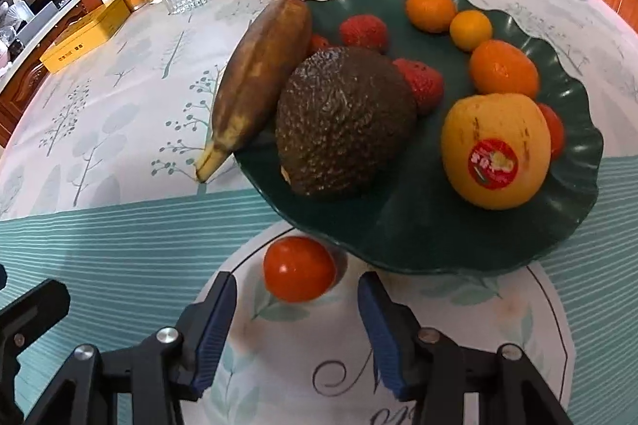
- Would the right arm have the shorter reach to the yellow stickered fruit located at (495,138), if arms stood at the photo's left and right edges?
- yes
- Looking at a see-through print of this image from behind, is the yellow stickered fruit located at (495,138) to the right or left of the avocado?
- left
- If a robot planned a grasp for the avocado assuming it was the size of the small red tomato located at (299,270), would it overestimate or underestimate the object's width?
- underestimate
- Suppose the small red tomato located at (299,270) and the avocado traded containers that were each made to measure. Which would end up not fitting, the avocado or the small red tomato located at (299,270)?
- the avocado
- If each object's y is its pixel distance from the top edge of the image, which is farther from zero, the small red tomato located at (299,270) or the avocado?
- the small red tomato
